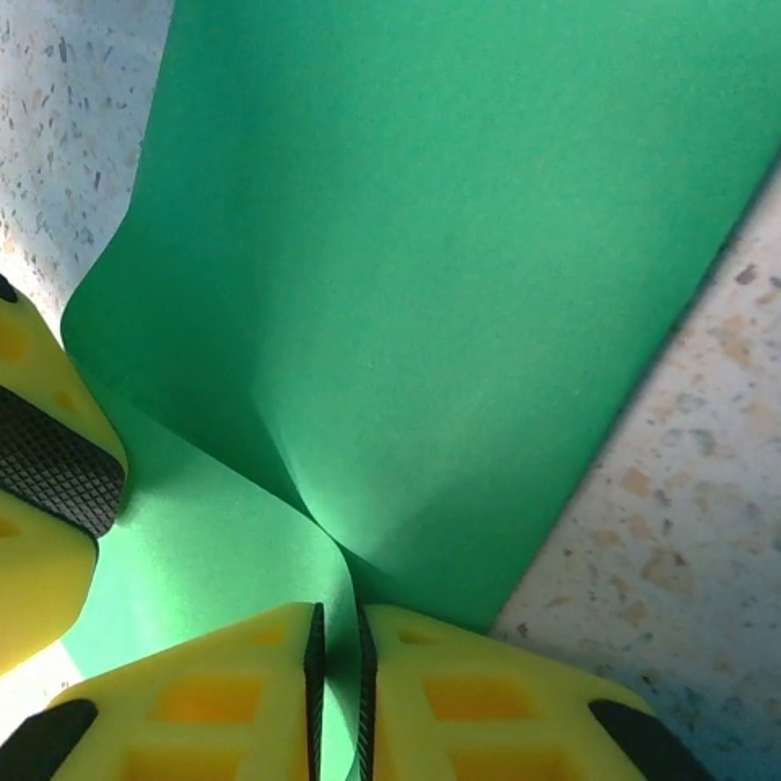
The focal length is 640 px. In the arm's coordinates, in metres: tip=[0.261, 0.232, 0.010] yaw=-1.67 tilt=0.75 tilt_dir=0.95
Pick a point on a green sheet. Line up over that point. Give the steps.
Green sheet: pixel (418, 235)
Going straight down, the gripper lands at: (339, 633)
Gap right in the image ≈ 0.011 m
Gap up in the image ≈ 0.056 m
Image right, in the arm's axes = (cos(yaw), sin(yaw)) = (cos(-1.67), sin(-1.67)) = (-0.099, -0.995)
Image up, in the arm's axes = (-sin(yaw), cos(yaw)) = (0.995, -0.099)
Move = gap right × image right + gap up × image up = 0.011 × (-0.099, -0.995) + 0.056 × (0.995, -0.099) = (0.055, -0.016) m
Target = tip + move = (0.261, 0.232) + (0.055, -0.016) = (0.316, 0.216) m
Distance to move = √(0.055² + (-0.016)²) = 0.057 m
Lined up already (within 0.02 m)? 0.057 ≥ 0.02, so no
